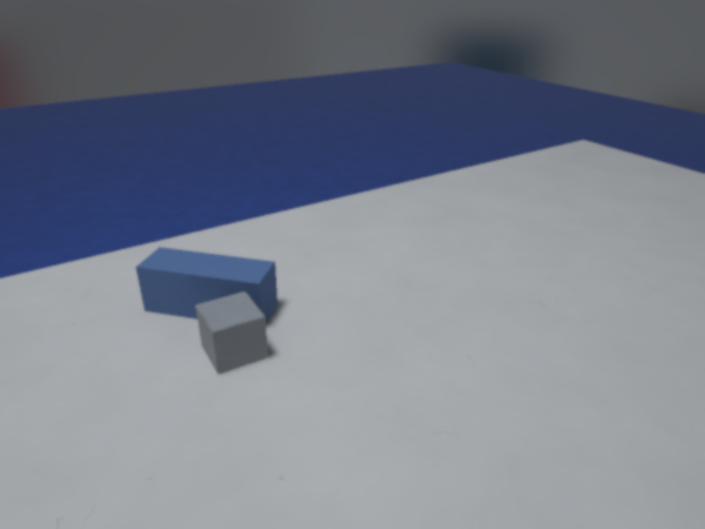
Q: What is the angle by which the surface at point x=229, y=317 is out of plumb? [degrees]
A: 89 deg
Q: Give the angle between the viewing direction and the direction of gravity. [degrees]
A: 61 deg
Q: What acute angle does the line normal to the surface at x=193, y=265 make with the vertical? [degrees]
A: 0 deg
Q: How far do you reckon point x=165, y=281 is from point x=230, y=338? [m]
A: 0.09 m
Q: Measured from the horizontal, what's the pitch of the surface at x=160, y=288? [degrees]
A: 90 deg
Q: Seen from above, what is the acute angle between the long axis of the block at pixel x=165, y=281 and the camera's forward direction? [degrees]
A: 77 deg
